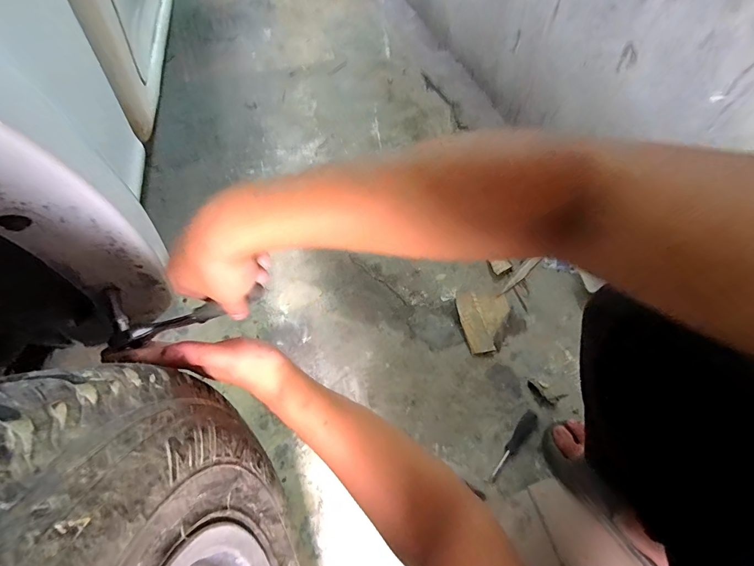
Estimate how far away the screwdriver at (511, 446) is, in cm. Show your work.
Edges: (537, 417), (489, 478)
Physical size across the line of sight ≈ 14.0 cm
Apparent size = √((537 − 489)² + (478 − 417)²) = 78 px
Focal length ≈ 360 px
Depth = focal length × physical size / apparent size = 360 × 14.0 / 78 = 64.6 cm
